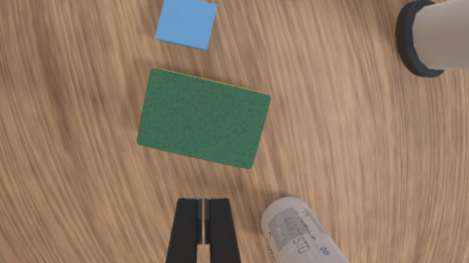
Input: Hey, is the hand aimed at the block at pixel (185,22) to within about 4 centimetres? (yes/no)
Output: No.
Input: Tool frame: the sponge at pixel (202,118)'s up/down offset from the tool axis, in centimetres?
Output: Up: 3.1 centimetres.
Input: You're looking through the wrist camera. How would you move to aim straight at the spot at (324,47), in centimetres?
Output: Right: 11.7 centimetres, then up: 9.3 centimetres.
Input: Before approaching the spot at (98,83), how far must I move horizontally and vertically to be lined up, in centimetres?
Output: Left: 10.0 centimetres, then up: 5.7 centimetres.
